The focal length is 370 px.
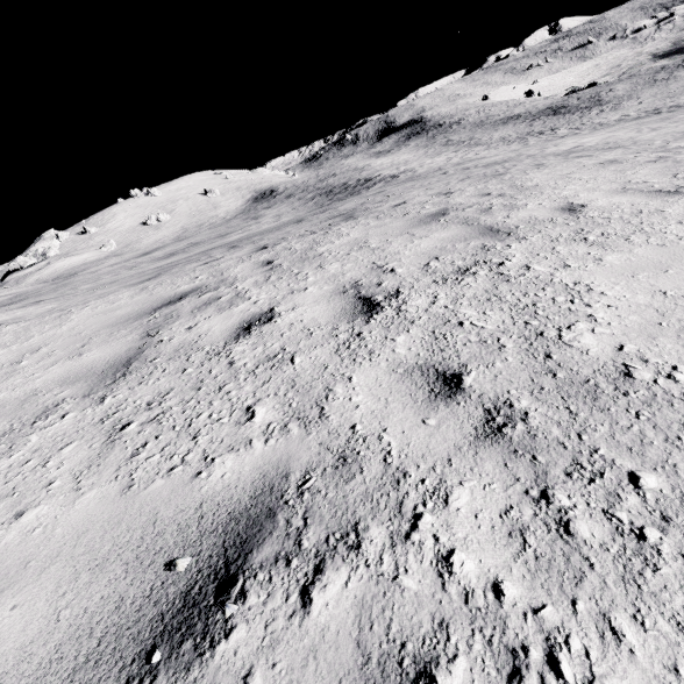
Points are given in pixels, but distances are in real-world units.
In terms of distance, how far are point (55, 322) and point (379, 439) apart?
5334mm

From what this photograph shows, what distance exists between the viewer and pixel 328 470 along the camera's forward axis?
168 cm

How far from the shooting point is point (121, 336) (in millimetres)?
4002

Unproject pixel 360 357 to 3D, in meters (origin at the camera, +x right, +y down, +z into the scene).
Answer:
(0.12, 0.10, 2.48)

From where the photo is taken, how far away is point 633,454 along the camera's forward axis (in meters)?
1.39

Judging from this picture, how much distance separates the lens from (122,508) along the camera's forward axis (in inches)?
69.7

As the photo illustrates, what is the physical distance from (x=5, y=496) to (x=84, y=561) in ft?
2.98

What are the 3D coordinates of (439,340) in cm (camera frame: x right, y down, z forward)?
(64, -1, 244)

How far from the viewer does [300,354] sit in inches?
107

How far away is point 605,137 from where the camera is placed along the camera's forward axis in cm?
1449

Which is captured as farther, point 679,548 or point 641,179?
point 641,179

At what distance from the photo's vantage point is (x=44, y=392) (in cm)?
316

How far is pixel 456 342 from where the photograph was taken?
7.77ft

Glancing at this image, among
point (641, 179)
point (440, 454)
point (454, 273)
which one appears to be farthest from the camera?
point (641, 179)

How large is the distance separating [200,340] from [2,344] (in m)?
3.22

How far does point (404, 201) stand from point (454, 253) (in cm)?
499

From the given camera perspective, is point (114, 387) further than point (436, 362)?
Yes

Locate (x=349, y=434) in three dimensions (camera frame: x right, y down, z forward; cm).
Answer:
(4, 45, 185)

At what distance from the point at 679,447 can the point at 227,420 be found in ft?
6.88

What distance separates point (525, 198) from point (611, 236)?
8.52 feet

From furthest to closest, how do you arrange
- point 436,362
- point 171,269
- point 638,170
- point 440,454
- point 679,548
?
point 171,269 > point 638,170 > point 436,362 > point 440,454 > point 679,548

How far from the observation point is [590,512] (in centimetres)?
124
